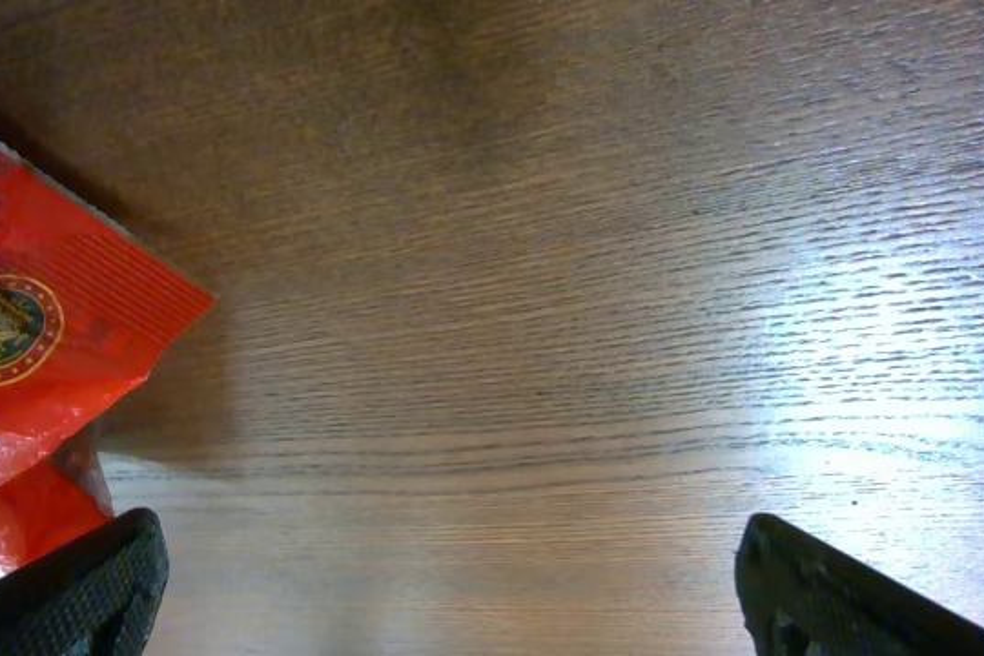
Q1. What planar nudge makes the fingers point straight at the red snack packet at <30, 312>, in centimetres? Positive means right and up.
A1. (-10.7, 1.2)

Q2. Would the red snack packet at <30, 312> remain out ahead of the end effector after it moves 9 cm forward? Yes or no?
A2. No

